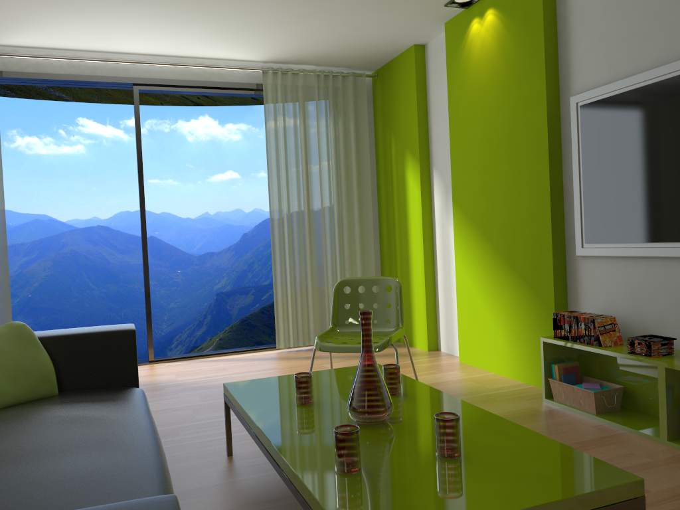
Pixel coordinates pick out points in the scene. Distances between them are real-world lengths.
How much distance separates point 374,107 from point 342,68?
19.8 inches

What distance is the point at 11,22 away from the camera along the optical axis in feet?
13.5

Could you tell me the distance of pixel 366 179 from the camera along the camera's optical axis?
5.69 metres

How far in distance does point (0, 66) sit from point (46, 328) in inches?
263

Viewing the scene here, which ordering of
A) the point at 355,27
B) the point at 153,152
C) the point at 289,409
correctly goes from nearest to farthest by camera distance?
1. the point at 289,409
2. the point at 355,27
3. the point at 153,152

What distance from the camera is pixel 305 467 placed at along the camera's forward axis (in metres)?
1.71

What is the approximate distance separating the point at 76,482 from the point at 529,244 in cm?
297

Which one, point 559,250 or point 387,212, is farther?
point 387,212

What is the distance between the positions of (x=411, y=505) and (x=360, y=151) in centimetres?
453

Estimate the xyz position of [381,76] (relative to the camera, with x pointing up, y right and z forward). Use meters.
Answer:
(1.72, 0.40, 5.65)

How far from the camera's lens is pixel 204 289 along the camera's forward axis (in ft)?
37.2

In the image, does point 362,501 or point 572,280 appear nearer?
point 362,501

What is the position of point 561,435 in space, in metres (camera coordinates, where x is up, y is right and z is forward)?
(-0.88, 1.08, 2.86)

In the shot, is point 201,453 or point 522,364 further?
point 522,364

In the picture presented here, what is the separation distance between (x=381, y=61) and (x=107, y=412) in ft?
13.7

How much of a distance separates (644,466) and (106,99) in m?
10.6

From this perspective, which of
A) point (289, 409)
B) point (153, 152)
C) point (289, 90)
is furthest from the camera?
point (153, 152)

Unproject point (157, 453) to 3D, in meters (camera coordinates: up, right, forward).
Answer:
(-0.65, -0.59, 1.92)

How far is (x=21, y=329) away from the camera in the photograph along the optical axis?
2.62 meters

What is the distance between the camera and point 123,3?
390 cm

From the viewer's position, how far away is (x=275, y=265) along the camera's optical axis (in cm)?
542

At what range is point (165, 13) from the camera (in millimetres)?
4102

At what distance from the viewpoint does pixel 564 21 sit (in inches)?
138
